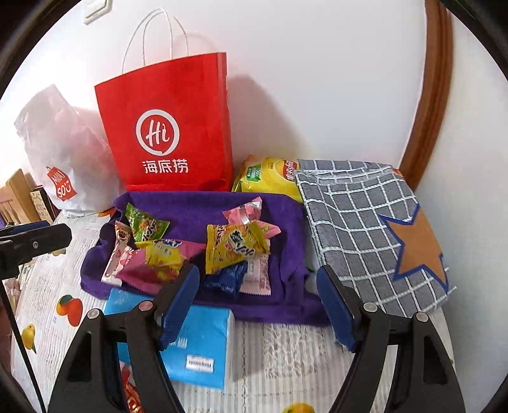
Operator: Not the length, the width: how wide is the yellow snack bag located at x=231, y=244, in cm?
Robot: Best guess: 5.1 cm.
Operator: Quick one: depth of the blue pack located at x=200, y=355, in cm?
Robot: Estimated at 14.2 cm.
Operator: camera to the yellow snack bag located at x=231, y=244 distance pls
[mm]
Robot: Close to 228 mm.
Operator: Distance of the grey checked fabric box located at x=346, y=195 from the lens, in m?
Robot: Maybe 0.345 m.
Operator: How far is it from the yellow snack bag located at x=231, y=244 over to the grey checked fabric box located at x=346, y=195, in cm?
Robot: Roughly 24.2 cm.
